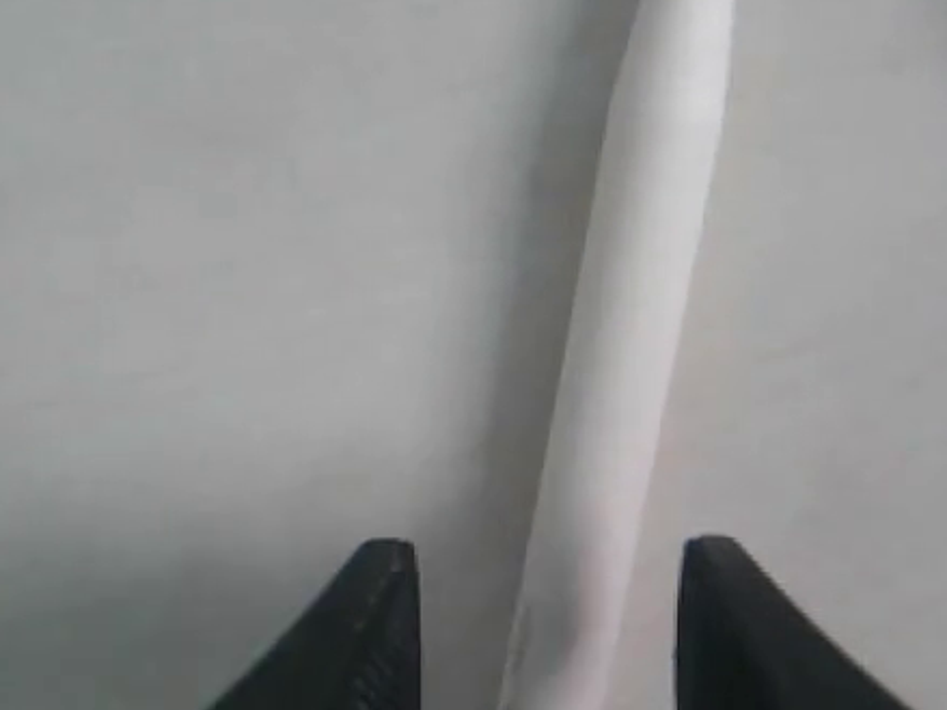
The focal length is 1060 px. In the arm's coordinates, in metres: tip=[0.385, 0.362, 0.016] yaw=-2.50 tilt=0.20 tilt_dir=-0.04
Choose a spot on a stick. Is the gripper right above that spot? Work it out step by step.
Stick: at (639, 320)
Where the gripper would land: (575, 538)
Error right in the image: about 0.007 m
Error up in the image: about 0.030 m
Image right, in the arm's axes = (cos(yaw), sin(yaw)) = (cos(-2.50), sin(-2.50)) = (-0.801, -0.598)
Image up, in the arm's axes = (-sin(yaw), cos(yaw)) = (0.598, -0.801)
Move = error right * image right + error up * image up = 0.007 * (-0.801, -0.598) + 0.030 * (0.598, -0.801) = (0.012, -0.028) m
Target = tip + move = (0.385, 0.362) + (0.012, -0.028) = (0.397, 0.334) m
Length of the move = sqrt(0.012^2 + (-0.028)^2) = 0.030 m
Lined up (within 0.02 m)? 0.030 >= 0.02, so no
